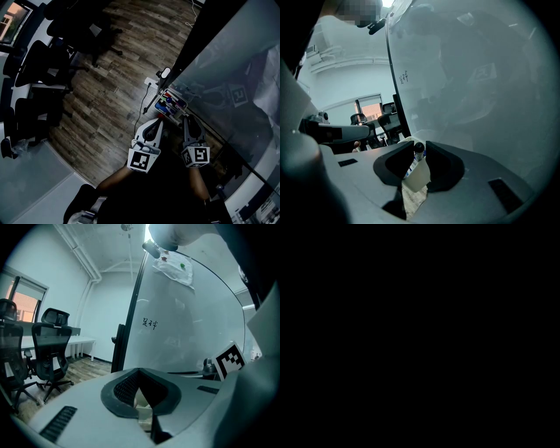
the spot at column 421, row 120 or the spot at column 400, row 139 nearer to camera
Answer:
The spot at column 421, row 120 is closer to the camera.
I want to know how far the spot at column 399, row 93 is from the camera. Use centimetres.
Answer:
Close to 21.1 cm.
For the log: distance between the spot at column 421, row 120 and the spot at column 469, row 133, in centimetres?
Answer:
About 10.8 cm.
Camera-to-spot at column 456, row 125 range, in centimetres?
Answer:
9.5 cm from the camera.
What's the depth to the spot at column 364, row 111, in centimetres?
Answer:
Around 176.7 cm.
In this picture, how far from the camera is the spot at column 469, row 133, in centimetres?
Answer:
Around 8.0 cm.
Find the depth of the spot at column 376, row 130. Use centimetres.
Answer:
It's about 132.9 cm away.
